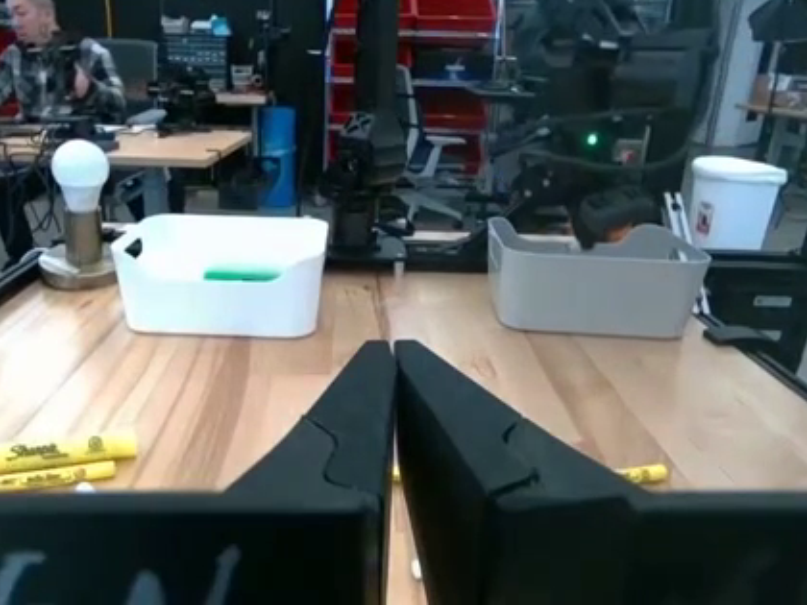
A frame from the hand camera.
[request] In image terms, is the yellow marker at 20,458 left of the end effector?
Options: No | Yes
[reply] Yes
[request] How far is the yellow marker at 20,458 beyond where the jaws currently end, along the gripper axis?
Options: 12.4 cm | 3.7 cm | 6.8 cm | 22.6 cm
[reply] 22.6 cm
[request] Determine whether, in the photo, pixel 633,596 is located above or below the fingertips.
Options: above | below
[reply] below
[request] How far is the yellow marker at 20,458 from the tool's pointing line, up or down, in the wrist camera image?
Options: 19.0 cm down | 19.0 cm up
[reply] 19.0 cm down
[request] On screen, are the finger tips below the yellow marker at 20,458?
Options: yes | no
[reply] no
